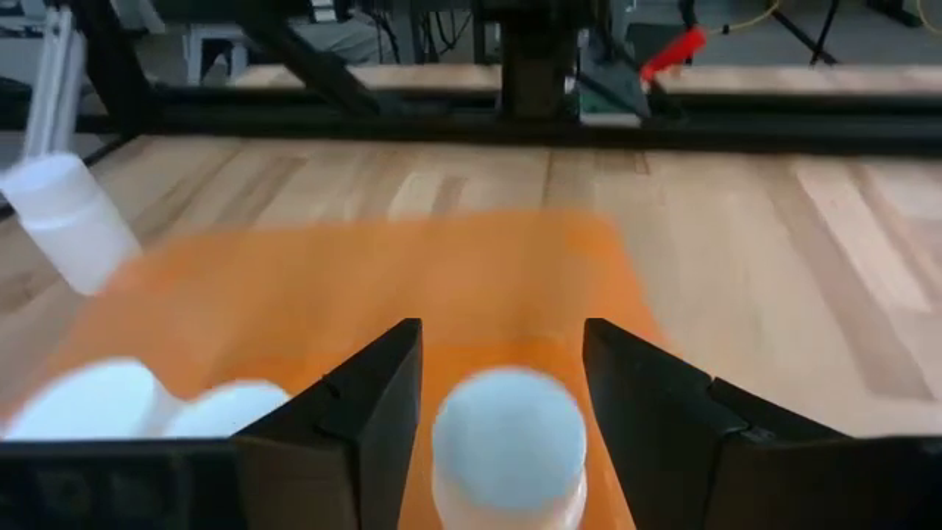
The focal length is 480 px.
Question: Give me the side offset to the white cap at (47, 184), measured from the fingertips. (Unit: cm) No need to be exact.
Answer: Left 21 centimeters

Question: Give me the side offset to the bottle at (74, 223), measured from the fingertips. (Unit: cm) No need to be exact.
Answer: Left 21 centimeters

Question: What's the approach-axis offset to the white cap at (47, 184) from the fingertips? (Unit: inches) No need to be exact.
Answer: 5 inches

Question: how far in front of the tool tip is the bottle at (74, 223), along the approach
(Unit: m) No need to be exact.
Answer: 0.14 meters

